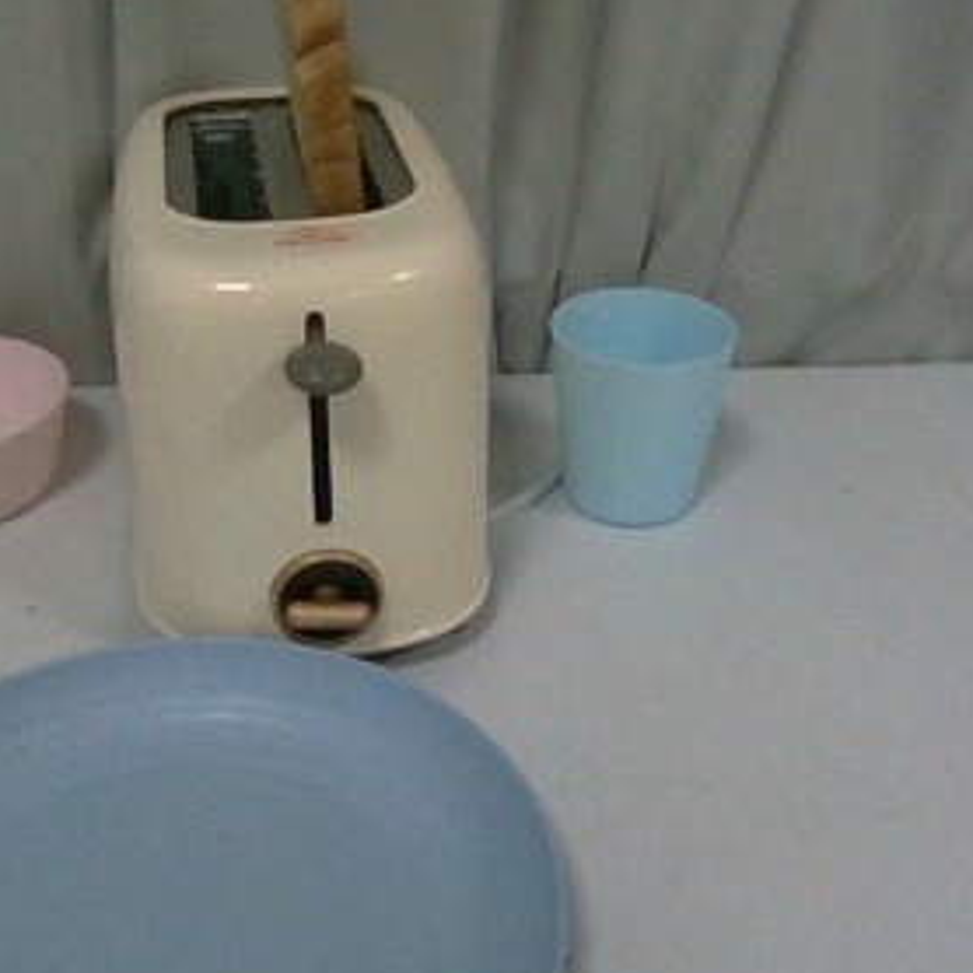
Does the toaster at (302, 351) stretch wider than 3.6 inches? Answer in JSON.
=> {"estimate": true}
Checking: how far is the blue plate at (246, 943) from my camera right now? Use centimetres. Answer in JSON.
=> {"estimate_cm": 40.4}
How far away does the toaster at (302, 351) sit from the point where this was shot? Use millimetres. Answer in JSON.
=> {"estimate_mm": 430}
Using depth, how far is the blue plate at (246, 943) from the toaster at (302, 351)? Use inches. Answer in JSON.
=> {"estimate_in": 6.9}
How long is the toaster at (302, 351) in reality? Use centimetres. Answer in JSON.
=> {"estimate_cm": 17.5}
